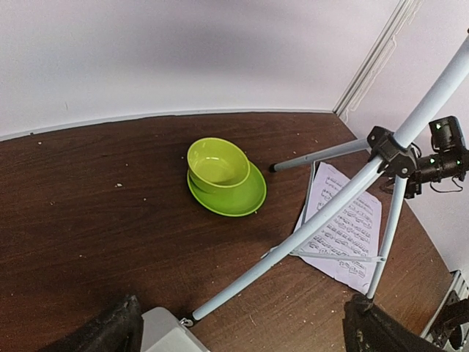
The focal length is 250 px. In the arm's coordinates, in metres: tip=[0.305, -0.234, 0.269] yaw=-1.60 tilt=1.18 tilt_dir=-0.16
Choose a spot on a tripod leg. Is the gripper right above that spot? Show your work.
Tripod leg: pixel (399, 187)
Going straight down, the gripper lands at: (183, 345)
Error right in the picture ≈ 0.182 m
Error up in the picture ≈ 0.130 m
Picture right, in the arm's axes = (cos(yaw), sin(yaw)) = (cos(-1.60), sin(-1.60)) = (-0.029, -1.000)
Picture up, in the arm's axes = (-sin(yaw), cos(yaw)) = (1.000, -0.029)
Move = error right × picture right + error up × picture up = 0.182 × (-0.029, -1.000) + 0.130 × (1.000, -0.029) = (0.125, -0.186) m
Goal = tip + move = (0.305, -0.234) + (0.125, -0.186) = (0.430, -0.420) m
Length of the move = √(0.125² + (-0.186)²) = 0.224 m
Lined up (within 0.02 m)? 0.224 ≥ 0.02, so no
